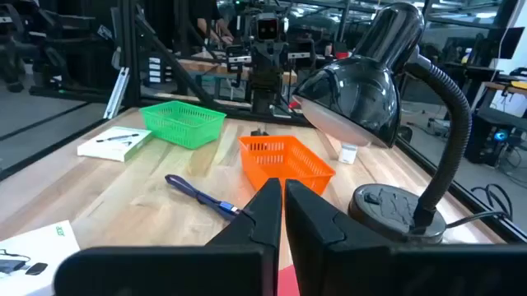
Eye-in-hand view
Please report the left/right offset of the lamp from the gripper. Answer in a sentence. The side offset from the fingertips to the lamp works out to 3.0 inches right.
need to line the fingers up with the green bin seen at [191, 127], which way, left or right? Answer in a sentence. In the photo, the green bin is found to the left of the gripper.
What's the along-axis gap between the gripper tips and the lamp? Answer in a sentence. Only counting the approach direction, the lamp is forward of the fingertip plane by 7.2 inches.
